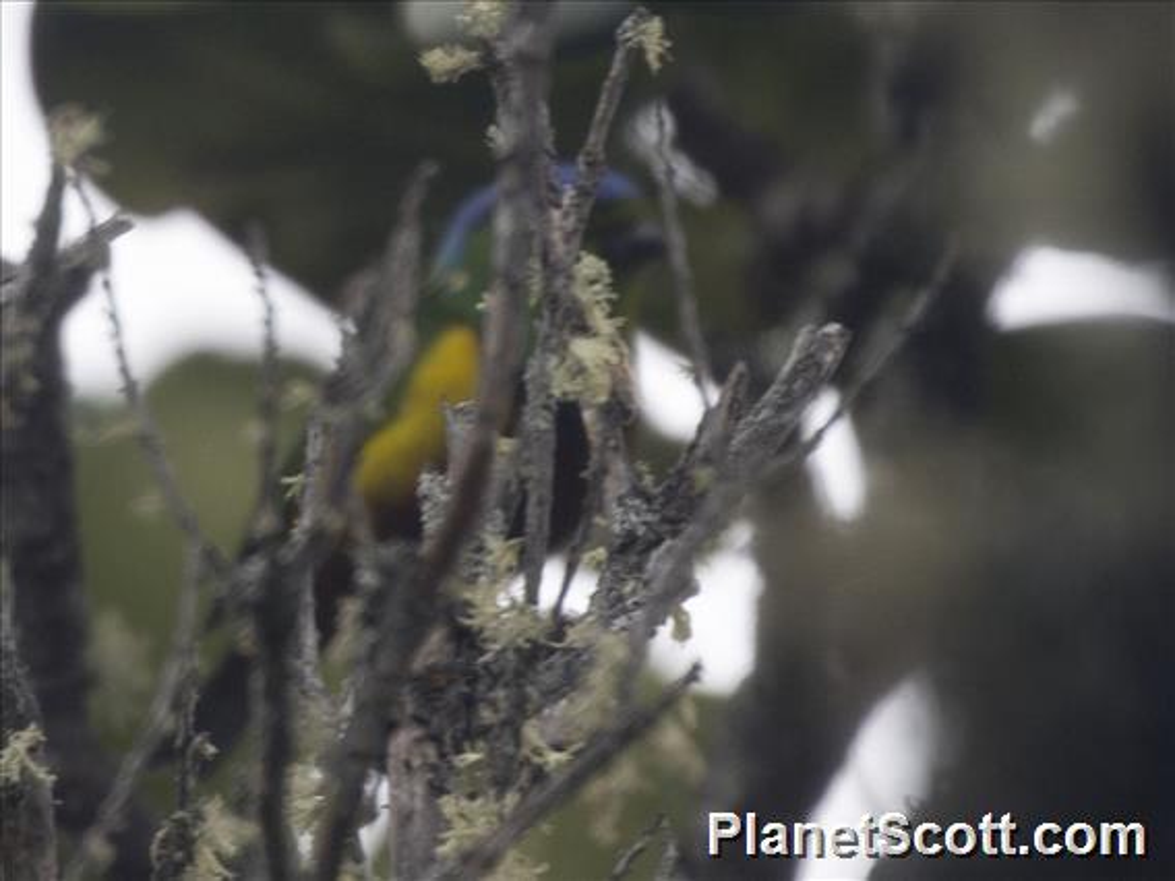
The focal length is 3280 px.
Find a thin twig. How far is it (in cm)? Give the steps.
Pixel: (145, 418)
Opposite edges: (71, 174), (220, 580)
Size in the image = sqrt((220 - 71)^2 + (580 - 174)^2) = 432 px
True size ≈ 6.7 cm
Distance from the camera = focal length * true size / size in the image = 3280 * 6.7 / 432 = 50.9 cm
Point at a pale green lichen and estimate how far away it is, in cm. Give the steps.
Pixel: (596, 344)
Opposite edges: (588, 404), (598, 259)
Size in the image = sqrt((598 - 588)^2 + (404 - 259)^2) = 145 px
True size ≈ 2.3 cm
Distance from the camera = focal length * true size / size in the image = 3280 * 2.3 / 145 = 52.0 cm
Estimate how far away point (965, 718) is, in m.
0.749
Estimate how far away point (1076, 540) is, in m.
0.789
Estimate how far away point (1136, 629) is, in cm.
77.2
